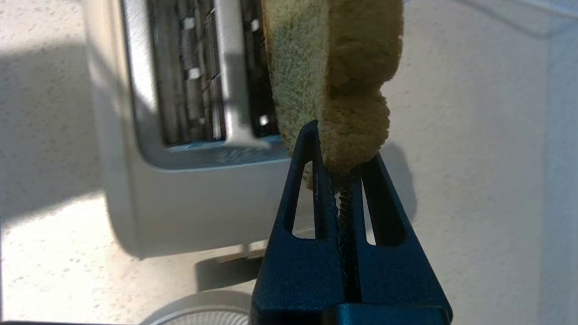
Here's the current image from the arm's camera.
[request] Which has the larger depth value, the point at 75,316 or the point at 542,179?
[reply] point at 542,179
[request] Who is nearer to the camera, the point at 478,246 or the point at 156,304?
[reply] point at 156,304
[request] what is distance between the point at 542,179 and the point at 156,304
Answer in m. Digits only.
[reply] 0.475
[request] Could you work out the distance between the point at 526,131 and the point at 75,316? Answer in m. Digits only.
[reply] 0.522
